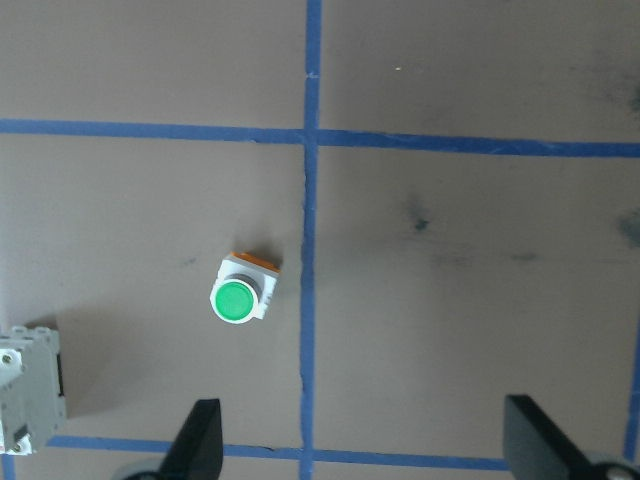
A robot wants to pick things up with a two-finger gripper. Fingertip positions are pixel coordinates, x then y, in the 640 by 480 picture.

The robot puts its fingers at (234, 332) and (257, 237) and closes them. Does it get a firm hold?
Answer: Yes

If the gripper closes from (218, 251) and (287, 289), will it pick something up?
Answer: Yes

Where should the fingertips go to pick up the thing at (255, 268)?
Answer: [[205, 265], [286, 302]]

